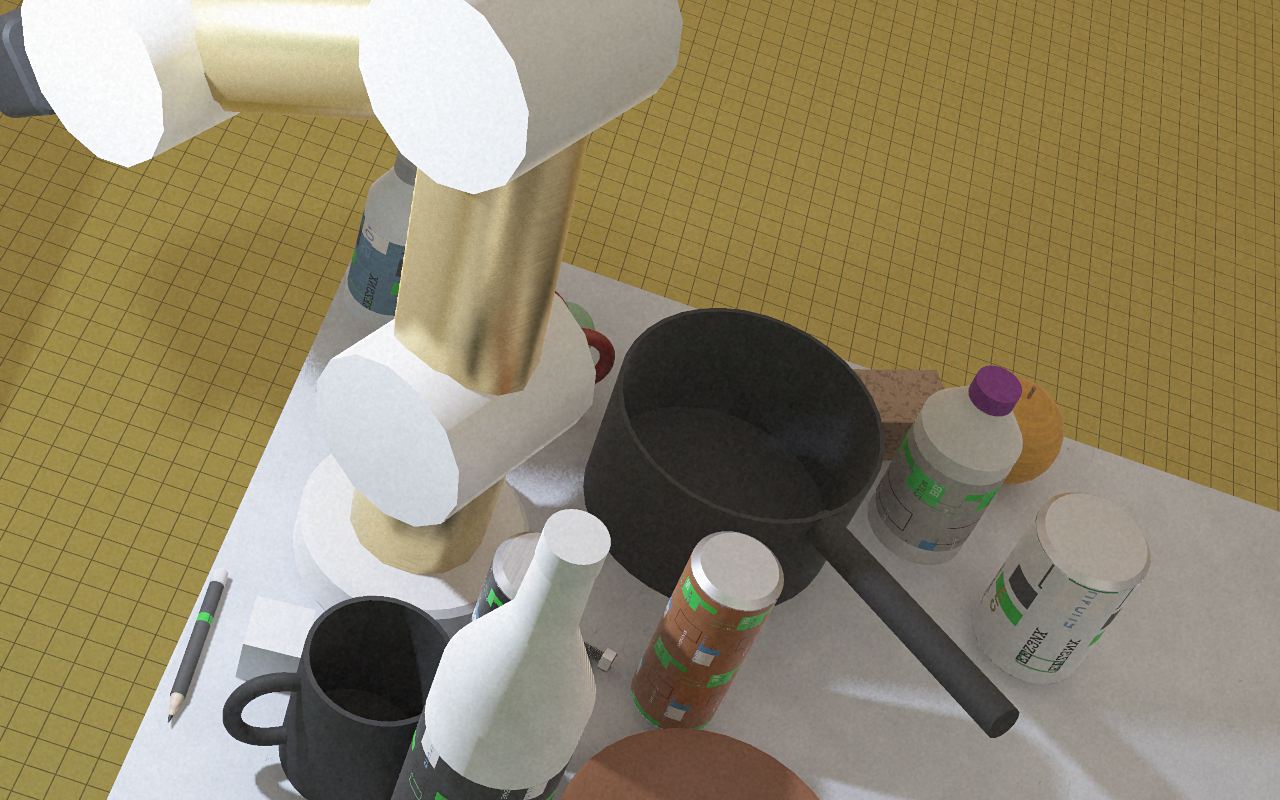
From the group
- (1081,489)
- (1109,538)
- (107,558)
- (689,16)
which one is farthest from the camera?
(689,16)

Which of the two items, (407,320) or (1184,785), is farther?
(1184,785)

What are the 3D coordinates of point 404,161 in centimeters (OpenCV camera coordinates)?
(-14.4, -14.6, 129.2)

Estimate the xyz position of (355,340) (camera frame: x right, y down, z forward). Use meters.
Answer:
(-0.184, -0.038, 1.367)

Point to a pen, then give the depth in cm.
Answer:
[197, 640], 117.9 cm

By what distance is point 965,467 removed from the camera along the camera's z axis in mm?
1301

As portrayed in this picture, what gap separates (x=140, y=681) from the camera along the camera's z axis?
1.857 metres

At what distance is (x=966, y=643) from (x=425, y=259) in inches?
18.84

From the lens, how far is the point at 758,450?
4.573ft

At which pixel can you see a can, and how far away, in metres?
(1060, 587), 1.262 metres

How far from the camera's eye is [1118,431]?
7.886 feet

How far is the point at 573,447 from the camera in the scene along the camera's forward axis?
135.8 cm

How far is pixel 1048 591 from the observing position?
50.00 inches

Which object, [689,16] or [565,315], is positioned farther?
[689,16]

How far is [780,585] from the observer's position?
3.792 feet

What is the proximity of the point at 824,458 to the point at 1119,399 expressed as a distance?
115.0 cm

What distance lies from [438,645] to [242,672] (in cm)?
12.3

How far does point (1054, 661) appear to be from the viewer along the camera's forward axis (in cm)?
130.9

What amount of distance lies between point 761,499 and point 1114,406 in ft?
3.812
